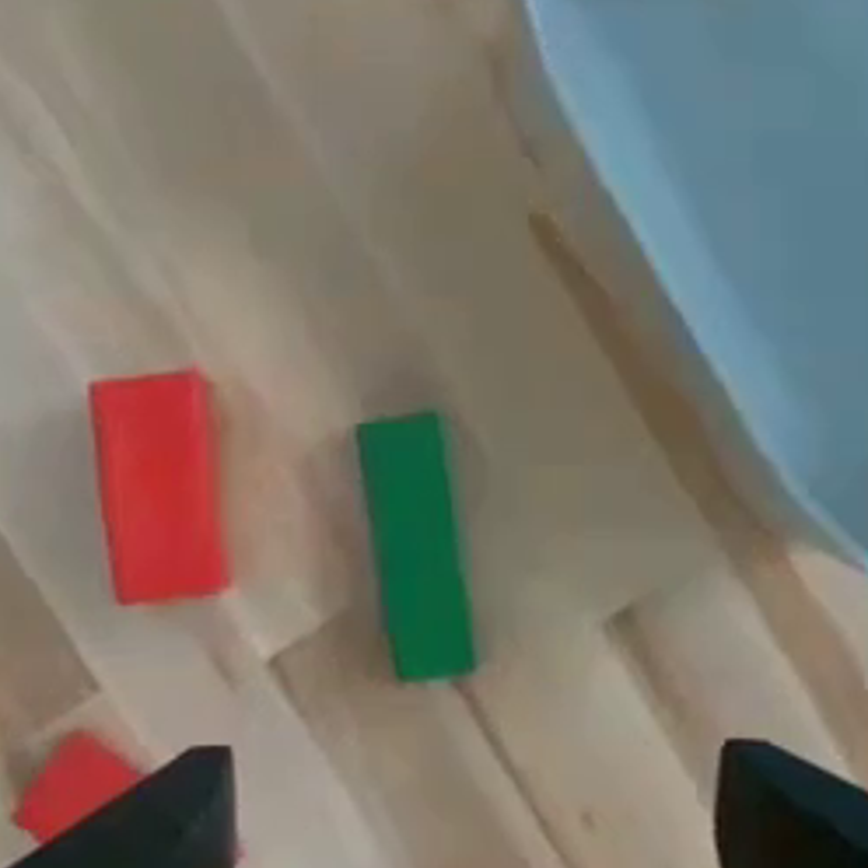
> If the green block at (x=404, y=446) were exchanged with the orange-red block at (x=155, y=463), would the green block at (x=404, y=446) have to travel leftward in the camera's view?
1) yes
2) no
1
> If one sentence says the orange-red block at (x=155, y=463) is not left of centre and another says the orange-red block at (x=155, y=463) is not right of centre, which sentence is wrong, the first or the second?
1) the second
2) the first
2
